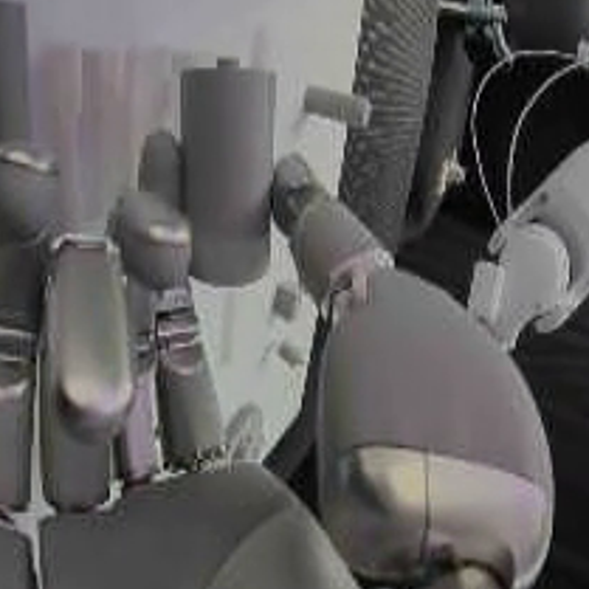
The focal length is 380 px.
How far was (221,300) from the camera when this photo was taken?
0.229m

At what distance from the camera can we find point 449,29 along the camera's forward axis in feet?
4.086

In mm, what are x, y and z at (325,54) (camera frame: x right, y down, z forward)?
(26, -139, 254)

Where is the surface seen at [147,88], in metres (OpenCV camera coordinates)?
(-0.057, -0.065, 0.132)

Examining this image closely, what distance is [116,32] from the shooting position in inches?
4.40

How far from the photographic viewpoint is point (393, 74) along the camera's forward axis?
432 millimetres

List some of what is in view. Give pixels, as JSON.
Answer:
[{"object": "upright grey peg", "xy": [226, 173]}]

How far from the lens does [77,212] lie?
0.120 metres

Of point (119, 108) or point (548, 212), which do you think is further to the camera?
point (548, 212)

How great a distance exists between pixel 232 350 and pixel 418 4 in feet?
1.555

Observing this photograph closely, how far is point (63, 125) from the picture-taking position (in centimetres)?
10.5

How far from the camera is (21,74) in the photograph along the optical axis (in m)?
0.081

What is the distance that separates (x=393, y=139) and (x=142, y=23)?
17.25 inches

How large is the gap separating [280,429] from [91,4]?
0.376m

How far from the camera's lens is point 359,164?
398 millimetres

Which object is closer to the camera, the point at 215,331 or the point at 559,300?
the point at 215,331

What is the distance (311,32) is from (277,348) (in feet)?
0.684

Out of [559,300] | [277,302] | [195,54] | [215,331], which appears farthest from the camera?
[559,300]
